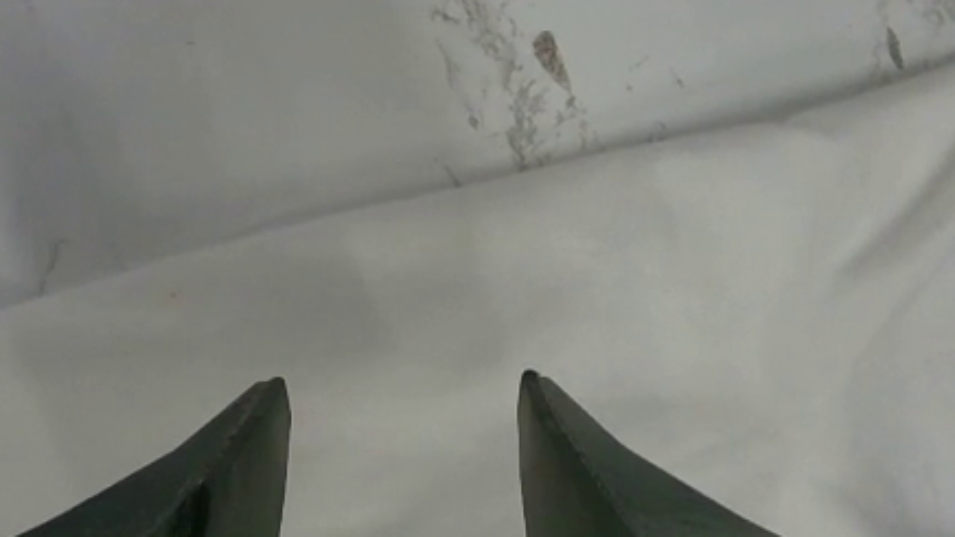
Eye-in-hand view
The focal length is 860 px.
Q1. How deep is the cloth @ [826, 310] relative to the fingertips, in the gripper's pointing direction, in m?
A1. 0.082 meters more.

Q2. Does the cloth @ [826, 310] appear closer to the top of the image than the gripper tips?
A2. Yes.

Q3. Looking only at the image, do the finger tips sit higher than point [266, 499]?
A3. Yes.

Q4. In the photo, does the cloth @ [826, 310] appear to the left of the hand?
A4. no

